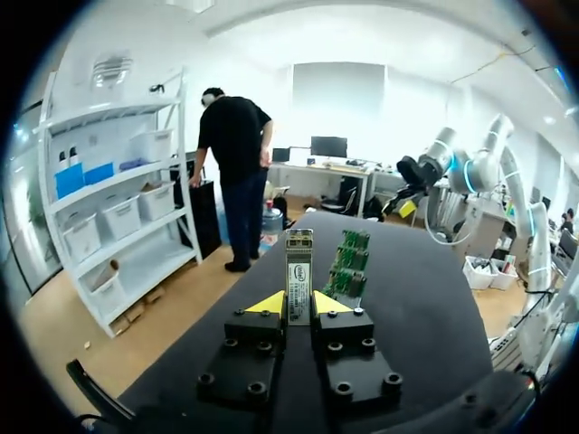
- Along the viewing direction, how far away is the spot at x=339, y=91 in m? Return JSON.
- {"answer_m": 2.57}
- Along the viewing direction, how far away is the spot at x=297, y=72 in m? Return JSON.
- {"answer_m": 2.66}
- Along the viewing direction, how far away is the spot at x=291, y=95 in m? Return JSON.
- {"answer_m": 2.88}
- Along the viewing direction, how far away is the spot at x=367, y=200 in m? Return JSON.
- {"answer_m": 2.60}
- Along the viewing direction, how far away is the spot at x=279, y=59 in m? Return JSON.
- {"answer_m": 2.34}
